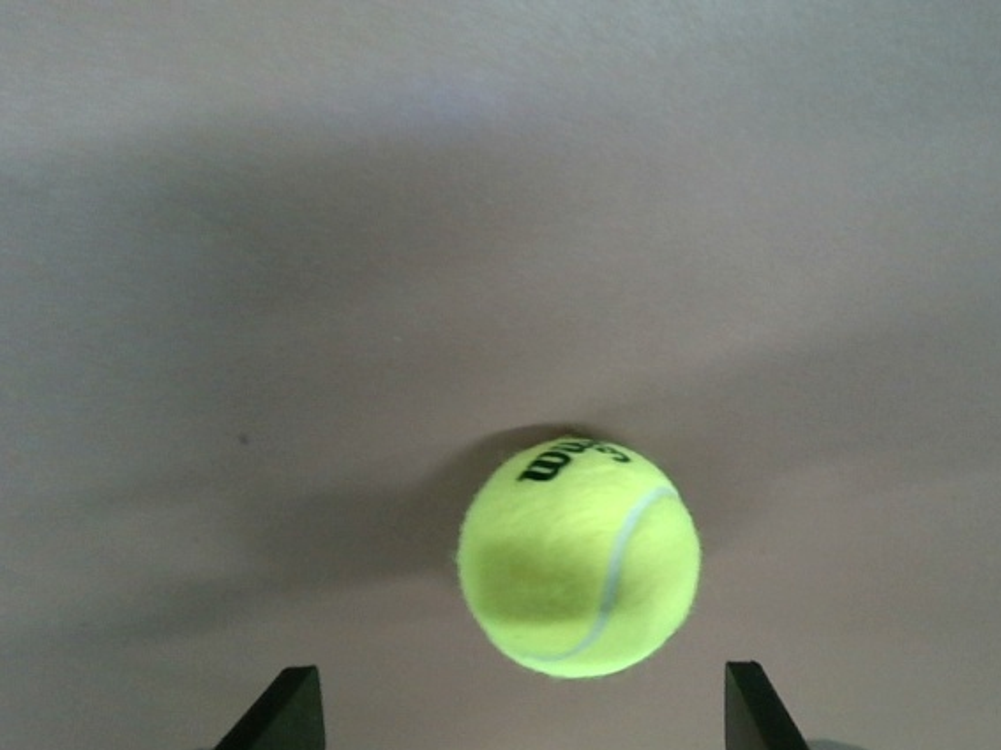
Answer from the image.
How much jaw opening does the yellow-green tennis ball require? No need to be exact. Don't use digits.
seven centimetres
Estimate how far from the lens the yellow-green tennis ball is. No need to be exact. Don't use digits.
seventeen centimetres
